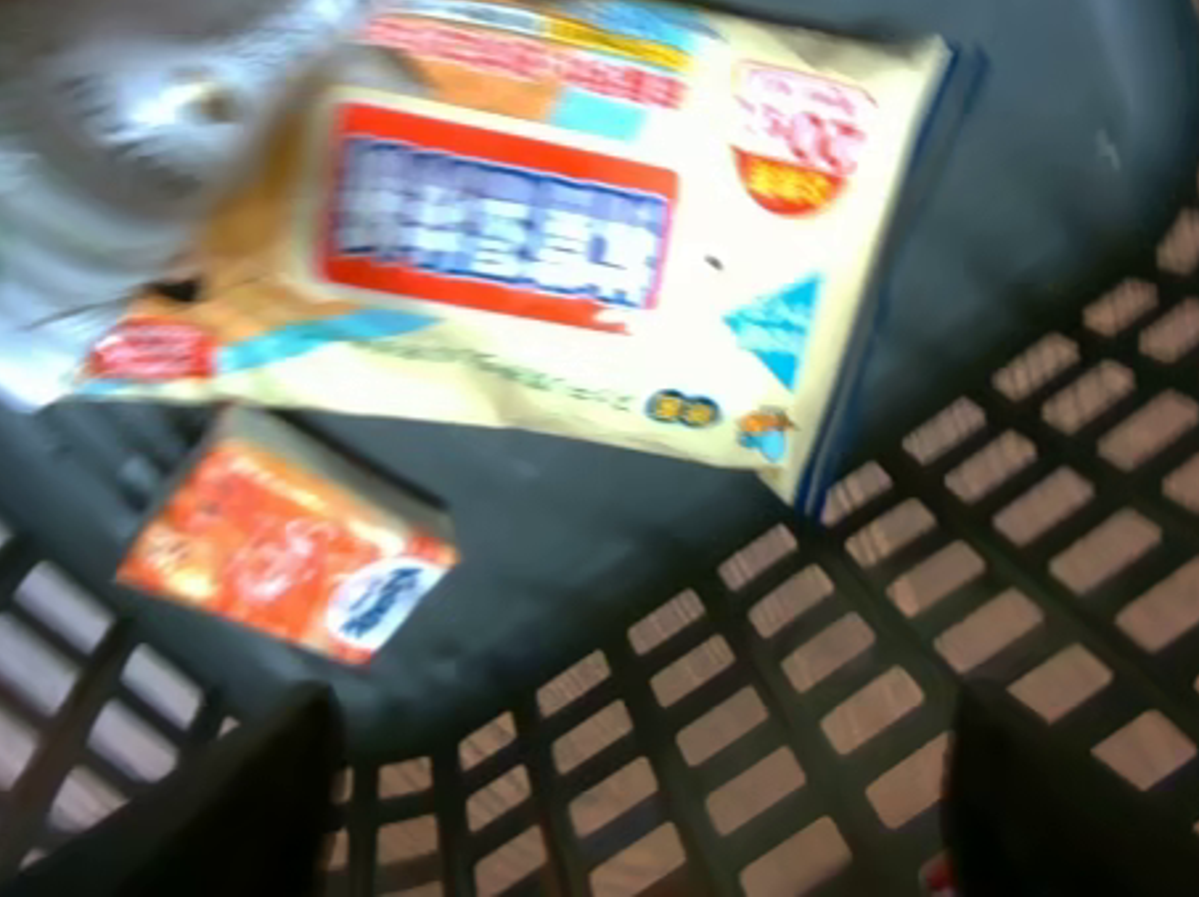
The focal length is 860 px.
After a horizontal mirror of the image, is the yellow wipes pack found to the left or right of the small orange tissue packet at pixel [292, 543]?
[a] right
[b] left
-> b
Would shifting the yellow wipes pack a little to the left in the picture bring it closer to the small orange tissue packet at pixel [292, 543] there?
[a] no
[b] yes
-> b
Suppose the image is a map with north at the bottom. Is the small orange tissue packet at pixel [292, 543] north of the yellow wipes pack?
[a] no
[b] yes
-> b
